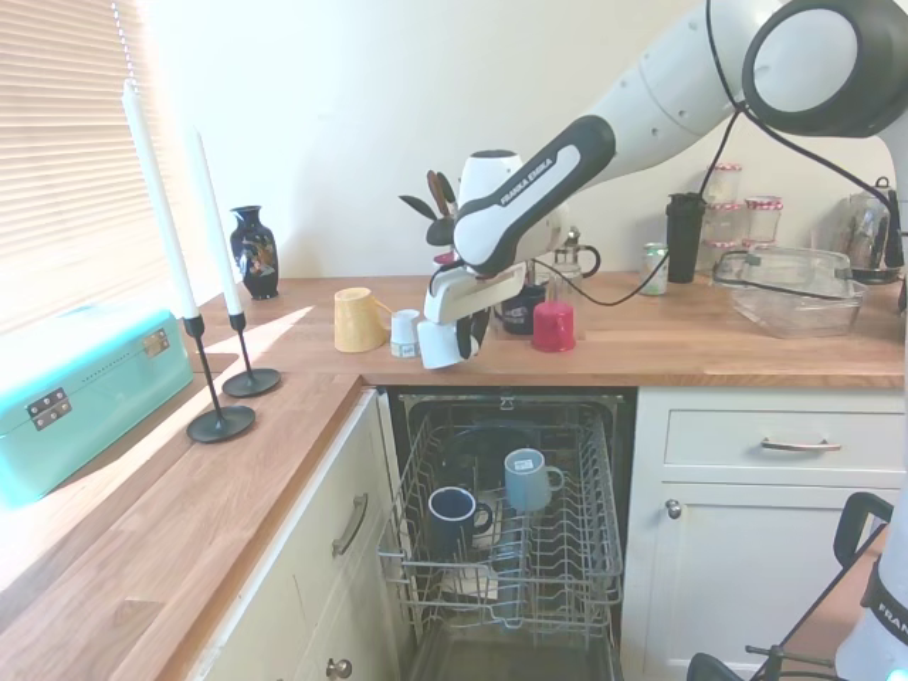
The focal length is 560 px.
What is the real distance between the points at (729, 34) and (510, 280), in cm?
50.0
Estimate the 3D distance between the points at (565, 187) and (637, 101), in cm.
11.0
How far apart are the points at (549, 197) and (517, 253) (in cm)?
10.0
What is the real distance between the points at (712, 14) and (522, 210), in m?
0.26
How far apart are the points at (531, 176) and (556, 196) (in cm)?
3.9
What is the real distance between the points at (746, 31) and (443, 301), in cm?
49.8
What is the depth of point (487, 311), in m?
0.95
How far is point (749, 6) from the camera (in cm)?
49.5
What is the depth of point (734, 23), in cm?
49.9
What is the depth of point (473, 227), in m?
0.71
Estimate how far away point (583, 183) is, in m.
0.62
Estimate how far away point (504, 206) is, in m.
0.68
